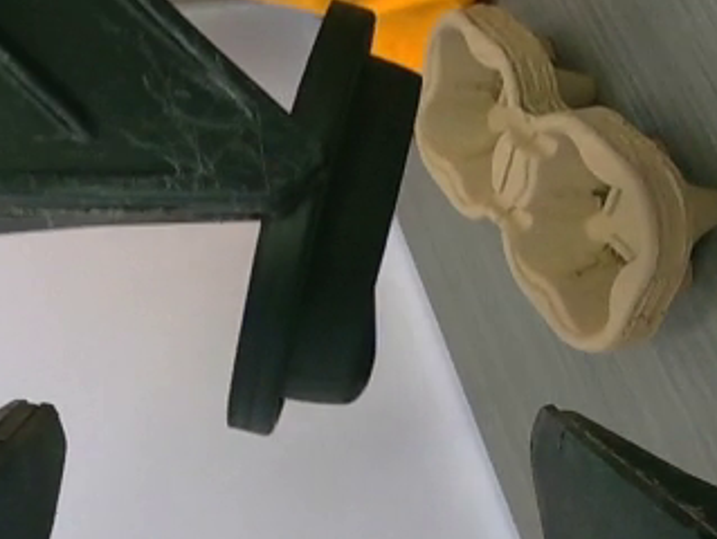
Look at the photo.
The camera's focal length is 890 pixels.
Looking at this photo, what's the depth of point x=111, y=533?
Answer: 0.634 meters.
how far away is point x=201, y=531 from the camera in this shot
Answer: 0.650 meters.
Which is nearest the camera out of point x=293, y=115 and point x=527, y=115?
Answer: Point x=293, y=115.
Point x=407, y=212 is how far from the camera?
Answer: 0.742 meters.
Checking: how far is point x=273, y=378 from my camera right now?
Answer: 0.151 meters.
